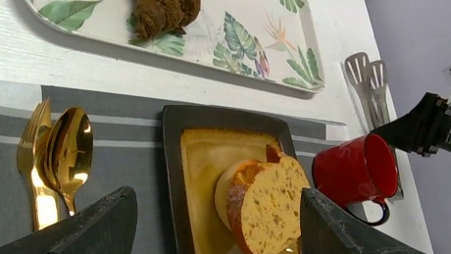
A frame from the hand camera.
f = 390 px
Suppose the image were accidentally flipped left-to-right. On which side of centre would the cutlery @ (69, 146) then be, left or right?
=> Right.
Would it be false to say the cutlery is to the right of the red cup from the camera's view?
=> Yes.
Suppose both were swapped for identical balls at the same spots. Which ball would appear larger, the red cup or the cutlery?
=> The cutlery.
